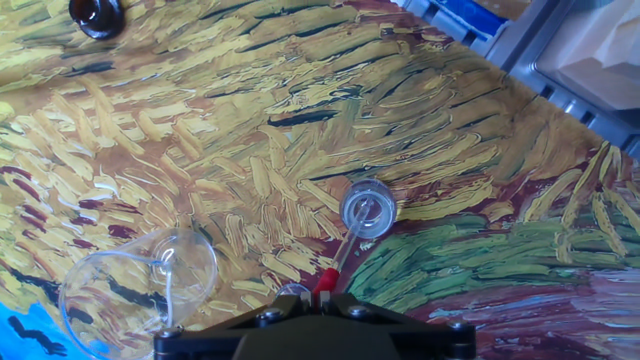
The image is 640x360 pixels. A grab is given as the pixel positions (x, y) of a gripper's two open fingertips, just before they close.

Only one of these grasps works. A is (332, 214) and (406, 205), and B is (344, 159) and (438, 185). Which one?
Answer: A

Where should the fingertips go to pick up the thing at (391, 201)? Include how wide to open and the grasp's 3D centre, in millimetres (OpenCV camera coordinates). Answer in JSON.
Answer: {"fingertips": [[329, 204], [407, 209]], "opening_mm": 63, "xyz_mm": [36, 25, 366]}

